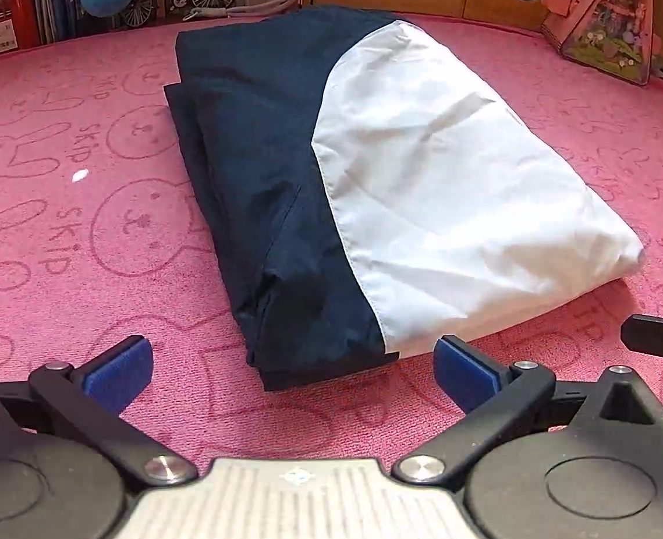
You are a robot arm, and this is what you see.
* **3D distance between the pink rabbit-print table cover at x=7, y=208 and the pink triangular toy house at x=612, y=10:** 76.8 centimetres
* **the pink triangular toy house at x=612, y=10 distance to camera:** 46.6 centimetres
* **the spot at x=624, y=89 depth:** 49.8 centimetres
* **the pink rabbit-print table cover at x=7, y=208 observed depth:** 21.8 centimetres
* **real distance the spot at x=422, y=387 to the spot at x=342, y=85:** 16.9 centimetres
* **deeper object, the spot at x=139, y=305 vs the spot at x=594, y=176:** The spot at x=594, y=176
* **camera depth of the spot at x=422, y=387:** 17.6 centimetres
